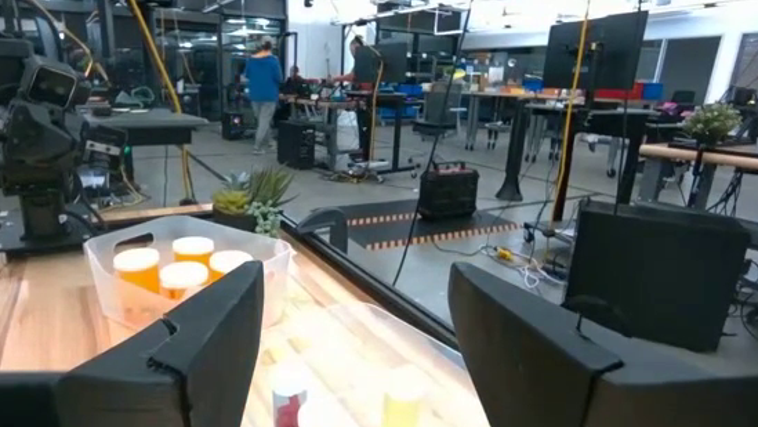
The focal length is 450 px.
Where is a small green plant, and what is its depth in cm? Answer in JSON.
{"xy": [714, 120], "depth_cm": 200.1}
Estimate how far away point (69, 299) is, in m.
0.528
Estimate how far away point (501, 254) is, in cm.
292.7
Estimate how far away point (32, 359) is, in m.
0.416
